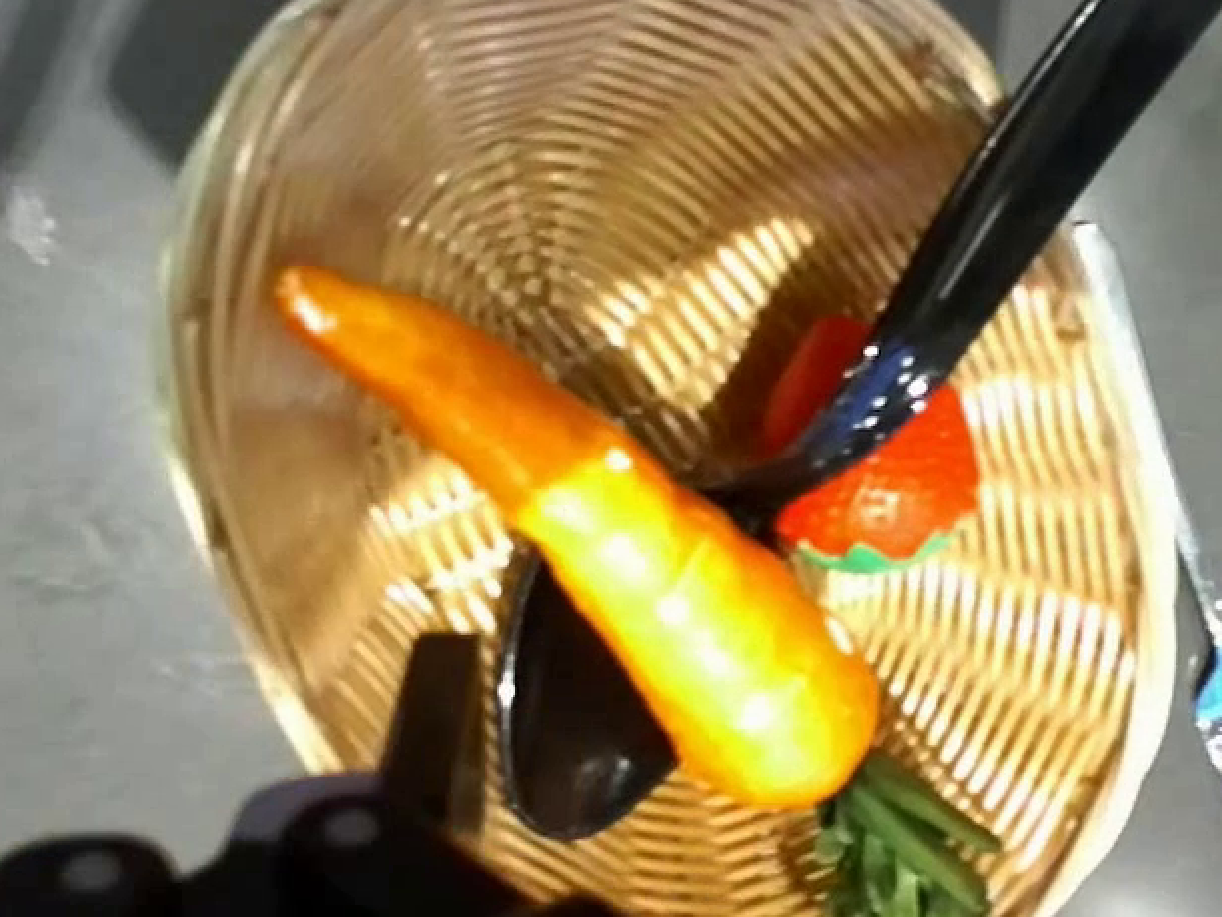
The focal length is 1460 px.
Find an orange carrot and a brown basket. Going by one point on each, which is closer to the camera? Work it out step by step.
Orange carrot: at (759, 690), depth ~ 22.9 cm
Brown basket: at (608, 120), depth ~ 27.2 cm
Comparison: 22.9 < 27.2
Closer: orange carrot
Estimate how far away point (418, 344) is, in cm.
22.4
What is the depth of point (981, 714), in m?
0.281
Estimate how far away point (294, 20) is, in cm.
21.9
